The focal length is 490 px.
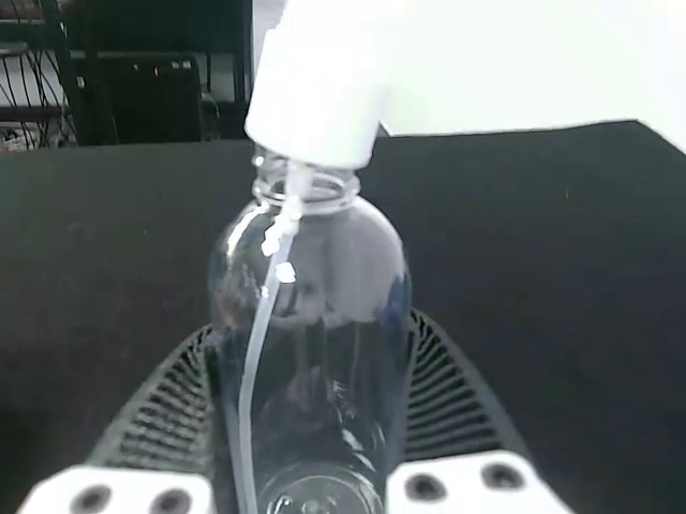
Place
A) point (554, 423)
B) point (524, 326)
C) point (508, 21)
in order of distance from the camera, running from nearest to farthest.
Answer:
point (554, 423), point (524, 326), point (508, 21)

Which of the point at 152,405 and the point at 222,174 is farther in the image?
the point at 222,174

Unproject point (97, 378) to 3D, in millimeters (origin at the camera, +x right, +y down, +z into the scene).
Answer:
(-109, 58, 222)

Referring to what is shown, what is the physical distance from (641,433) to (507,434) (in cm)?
18.1

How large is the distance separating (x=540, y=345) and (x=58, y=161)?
1.136 ft

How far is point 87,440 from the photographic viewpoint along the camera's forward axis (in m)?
0.20

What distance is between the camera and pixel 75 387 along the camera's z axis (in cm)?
21.8

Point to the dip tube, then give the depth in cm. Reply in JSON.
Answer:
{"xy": [257, 353], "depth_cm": 10.1}

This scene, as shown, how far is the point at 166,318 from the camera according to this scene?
9.87 inches

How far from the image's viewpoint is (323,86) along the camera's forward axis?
7.7cm

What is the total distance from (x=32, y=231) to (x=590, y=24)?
0.58m

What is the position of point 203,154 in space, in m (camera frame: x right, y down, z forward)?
(-0.102, -0.074, 0.372)

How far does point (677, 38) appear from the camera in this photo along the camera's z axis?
451 mm

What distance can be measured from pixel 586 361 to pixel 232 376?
0.21m

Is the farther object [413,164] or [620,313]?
[413,164]

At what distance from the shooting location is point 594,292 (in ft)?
0.95

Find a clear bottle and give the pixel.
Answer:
[311,320]

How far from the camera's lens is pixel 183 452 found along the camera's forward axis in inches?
3.50

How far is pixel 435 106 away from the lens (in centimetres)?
83.0
